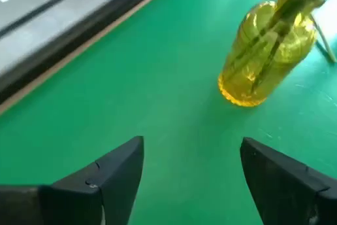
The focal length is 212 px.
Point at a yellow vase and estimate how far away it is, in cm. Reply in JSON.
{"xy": [265, 52], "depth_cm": 17.8}
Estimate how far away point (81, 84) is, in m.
0.258
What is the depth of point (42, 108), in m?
0.241
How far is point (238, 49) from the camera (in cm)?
19.4
